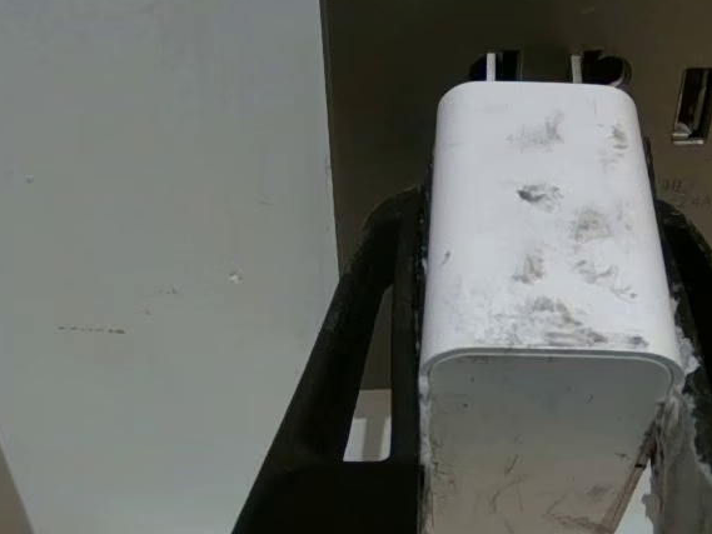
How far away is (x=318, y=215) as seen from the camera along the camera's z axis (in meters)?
0.153

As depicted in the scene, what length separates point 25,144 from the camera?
0.149 metres

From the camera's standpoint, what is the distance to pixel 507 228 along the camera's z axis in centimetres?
10.3

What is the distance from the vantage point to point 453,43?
0.126 metres

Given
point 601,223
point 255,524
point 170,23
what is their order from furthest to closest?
1. point 170,23
2. point 601,223
3. point 255,524

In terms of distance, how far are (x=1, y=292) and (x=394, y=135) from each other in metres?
0.084

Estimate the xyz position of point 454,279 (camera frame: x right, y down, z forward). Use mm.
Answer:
(12, 1, 98)

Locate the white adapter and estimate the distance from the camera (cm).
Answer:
[542, 294], 9.5 cm

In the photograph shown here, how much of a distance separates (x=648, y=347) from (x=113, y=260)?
0.349 feet

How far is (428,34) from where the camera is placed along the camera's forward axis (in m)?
0.126

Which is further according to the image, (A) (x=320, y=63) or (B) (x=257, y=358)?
(B) (x=257, y=358)

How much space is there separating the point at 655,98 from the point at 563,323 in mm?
56

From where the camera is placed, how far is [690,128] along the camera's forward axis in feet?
0.431

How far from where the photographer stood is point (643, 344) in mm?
89

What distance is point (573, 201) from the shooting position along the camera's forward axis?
105 mm

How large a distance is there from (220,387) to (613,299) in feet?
0.340

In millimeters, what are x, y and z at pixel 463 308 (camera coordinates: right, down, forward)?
(12, 5, 95)

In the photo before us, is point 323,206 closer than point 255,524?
No
